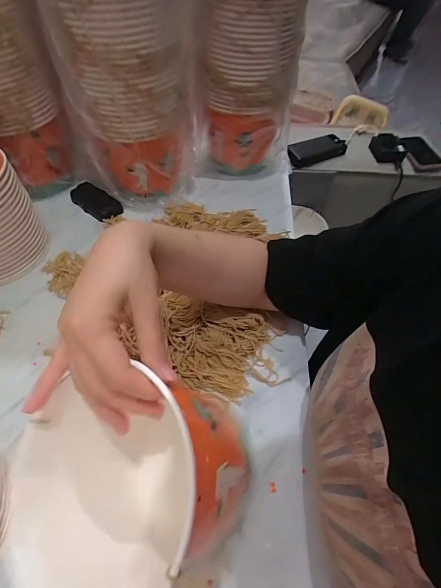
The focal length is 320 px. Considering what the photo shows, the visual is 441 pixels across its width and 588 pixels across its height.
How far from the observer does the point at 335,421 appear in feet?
0.968

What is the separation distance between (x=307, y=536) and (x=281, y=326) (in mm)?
236

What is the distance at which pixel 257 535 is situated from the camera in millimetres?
319

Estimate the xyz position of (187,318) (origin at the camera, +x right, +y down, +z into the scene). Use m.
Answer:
(-0.044, 0.031, 0.413)

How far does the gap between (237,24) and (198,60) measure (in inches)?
3.22

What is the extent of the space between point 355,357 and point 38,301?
0.437m

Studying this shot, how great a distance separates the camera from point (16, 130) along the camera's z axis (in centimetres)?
49.8

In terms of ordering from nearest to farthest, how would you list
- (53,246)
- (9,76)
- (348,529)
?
(348,529) < (9,76) < (53,246)

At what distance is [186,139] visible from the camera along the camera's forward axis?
1.690 feet

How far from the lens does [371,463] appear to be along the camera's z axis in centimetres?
24.5

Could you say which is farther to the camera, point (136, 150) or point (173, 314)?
point (136, 150)

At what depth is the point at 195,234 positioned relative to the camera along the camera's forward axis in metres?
0.328

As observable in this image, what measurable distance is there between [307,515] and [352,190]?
749 millimetres

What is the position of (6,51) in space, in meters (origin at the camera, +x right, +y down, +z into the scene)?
(-0.290, -0.328, 0.429)

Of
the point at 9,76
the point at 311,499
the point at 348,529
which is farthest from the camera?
the point at 9,76

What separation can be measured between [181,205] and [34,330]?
31.6 cm

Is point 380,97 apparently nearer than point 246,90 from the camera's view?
No

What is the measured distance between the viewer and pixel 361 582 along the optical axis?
23.0 centimetres

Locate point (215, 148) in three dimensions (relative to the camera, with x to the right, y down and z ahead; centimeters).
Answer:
(-1.0, -27.6, 60.2)

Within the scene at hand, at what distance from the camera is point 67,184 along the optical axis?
614 millimetres

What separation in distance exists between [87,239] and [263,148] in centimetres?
37.3

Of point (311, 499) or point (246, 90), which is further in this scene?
point (246, 90)

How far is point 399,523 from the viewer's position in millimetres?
217
